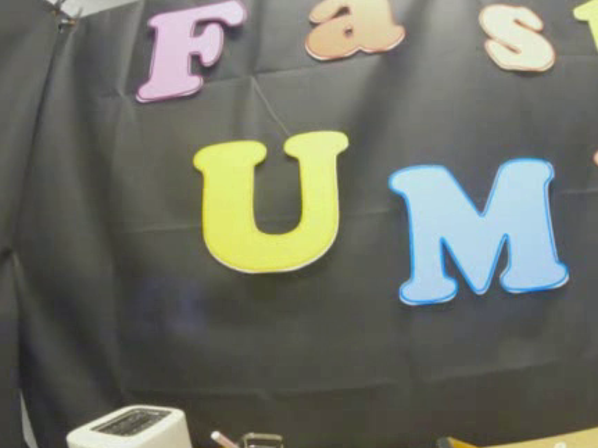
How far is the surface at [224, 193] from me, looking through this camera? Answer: 99.7 cm, roughly.
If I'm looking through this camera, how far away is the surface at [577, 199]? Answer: Roughly 87.6 cm from the viewpoint.
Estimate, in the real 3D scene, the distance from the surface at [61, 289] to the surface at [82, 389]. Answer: About 28.2 cm, straight-line.
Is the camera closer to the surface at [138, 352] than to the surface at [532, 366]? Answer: No
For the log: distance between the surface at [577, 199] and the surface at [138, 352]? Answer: It's about 110.1 cm.
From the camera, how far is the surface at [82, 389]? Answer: Its depth is about 92.6 cm.
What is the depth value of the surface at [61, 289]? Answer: It's 98.5 cm away.
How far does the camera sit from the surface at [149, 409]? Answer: It's roughly 73.4 cm from the lens.
